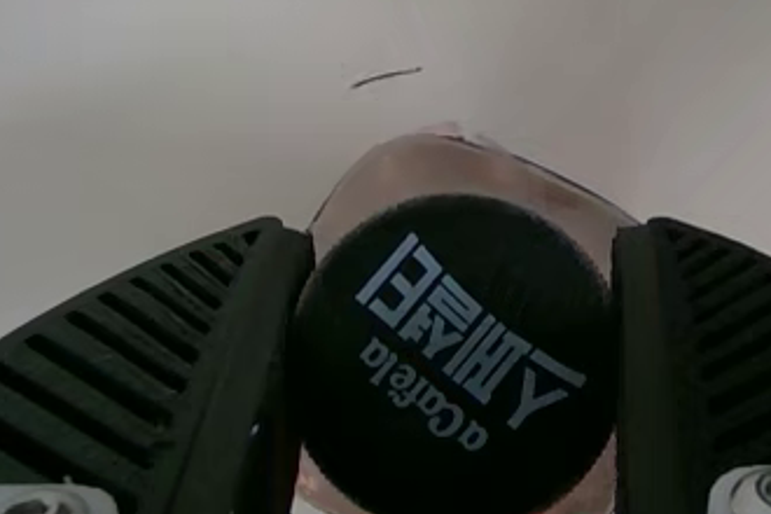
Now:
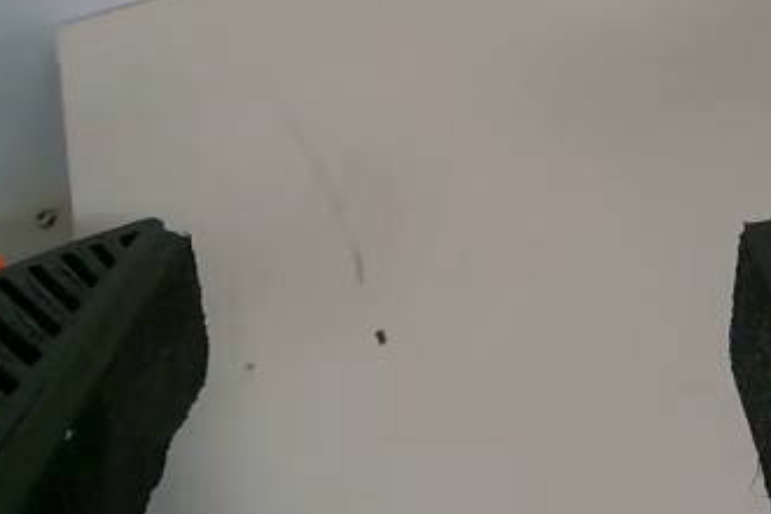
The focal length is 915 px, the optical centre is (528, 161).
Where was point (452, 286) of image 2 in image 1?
out of view
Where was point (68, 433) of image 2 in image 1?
on the gripper
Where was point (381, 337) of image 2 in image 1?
out of view
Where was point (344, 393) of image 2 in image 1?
out of view
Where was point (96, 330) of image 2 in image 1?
on the gripper
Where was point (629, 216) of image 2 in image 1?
out of view
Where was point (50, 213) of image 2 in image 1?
out of view
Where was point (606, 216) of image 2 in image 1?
out of view
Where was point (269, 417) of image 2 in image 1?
out of view
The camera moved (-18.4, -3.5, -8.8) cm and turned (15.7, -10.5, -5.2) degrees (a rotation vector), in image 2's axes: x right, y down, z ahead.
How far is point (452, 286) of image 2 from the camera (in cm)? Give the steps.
Match in image 1: out of view, so can't triangulate
Depth by eye ≈ 41.1 cm
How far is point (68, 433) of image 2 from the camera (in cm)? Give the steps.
Match in image 1: it moves with the camera, so can't triangulate
Depth by eye ≈ 8.2 cm
